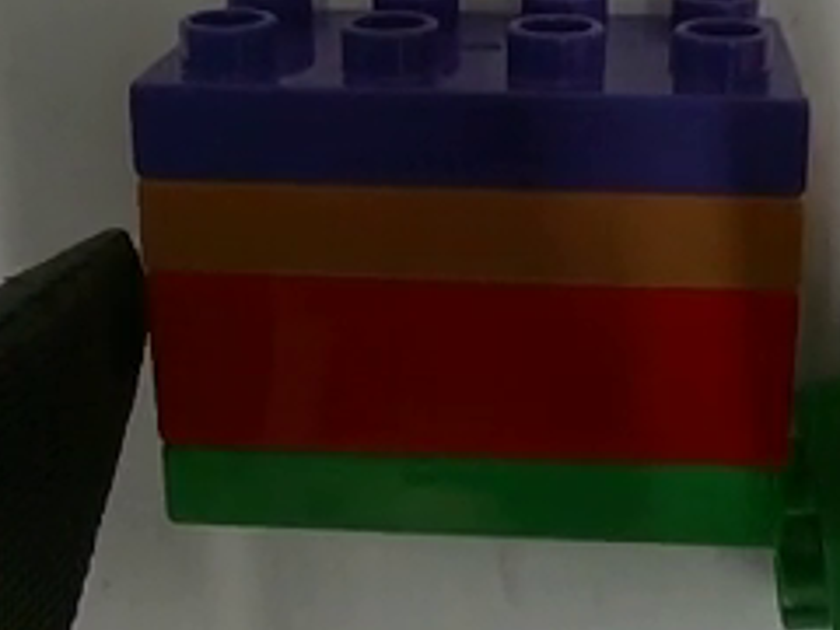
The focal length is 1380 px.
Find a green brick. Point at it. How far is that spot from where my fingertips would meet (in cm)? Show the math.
Where the fingertips would meet: pixel (492, 267), depth ≈ 14.9 cm
Green brick: pixel (218, 488), depth ≈ 14.0 cm
Ahead = object depth - fingertip depth = 14.0 - 14.9 = -0.9 cm
Right of the fingertips ≈ -2.8 cm
Down from the fingertips ≈ 2.2 cm
Distance = √(ahead² + right² + down²) = √((-0.9)² + (-2.8)² + 2.2²) = 3.7 cm
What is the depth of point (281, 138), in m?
0.129
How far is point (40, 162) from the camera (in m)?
0.165
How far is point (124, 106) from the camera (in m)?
0.162
